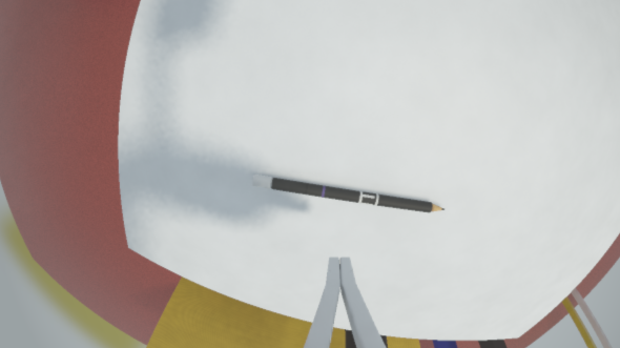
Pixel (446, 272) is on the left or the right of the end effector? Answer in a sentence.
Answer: In this image, pixel (446, 272) sits on the gripper's right.
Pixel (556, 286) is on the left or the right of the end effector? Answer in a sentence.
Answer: In this image, pixel (556, 286) sits on the gripper's right.
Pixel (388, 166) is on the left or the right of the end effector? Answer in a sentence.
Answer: In this image, pixel (388, 166) sits on the gripper's right.
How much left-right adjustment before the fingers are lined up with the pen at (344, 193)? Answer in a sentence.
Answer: The side offset from the fingertips to the pen at (344, 193) works out to 5 mm to the right.
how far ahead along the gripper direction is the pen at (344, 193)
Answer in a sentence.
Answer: Only counting the approach direction, the pen at (344, 193) is forward of the fingertip plane by 43 mm.
